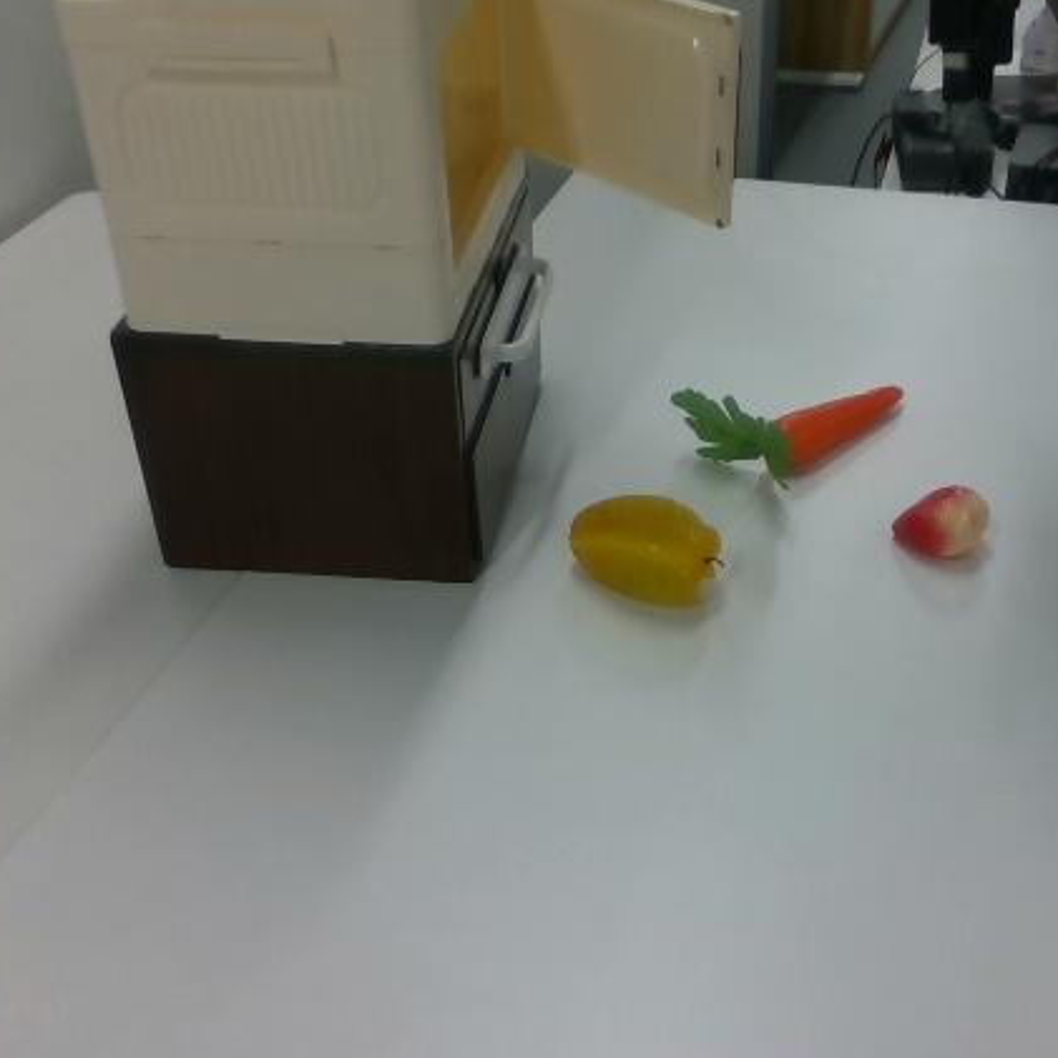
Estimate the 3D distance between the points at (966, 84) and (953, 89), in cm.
1.0
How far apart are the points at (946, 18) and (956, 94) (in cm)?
5.2
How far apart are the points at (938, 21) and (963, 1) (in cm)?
2.4
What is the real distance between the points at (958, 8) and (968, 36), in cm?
2.9
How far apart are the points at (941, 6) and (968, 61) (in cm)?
5.0
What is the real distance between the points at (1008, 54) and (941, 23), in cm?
11.8
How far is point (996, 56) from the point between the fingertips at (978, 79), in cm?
4.3
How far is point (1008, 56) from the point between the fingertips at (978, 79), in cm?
4.4
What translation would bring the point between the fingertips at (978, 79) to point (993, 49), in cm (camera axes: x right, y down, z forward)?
1.8, -3.1, 2.6
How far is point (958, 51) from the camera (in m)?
1.072
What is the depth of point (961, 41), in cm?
105.1
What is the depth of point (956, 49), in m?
1.069
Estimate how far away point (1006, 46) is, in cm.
115.4
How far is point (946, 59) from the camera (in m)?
1.080
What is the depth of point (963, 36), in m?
1.050
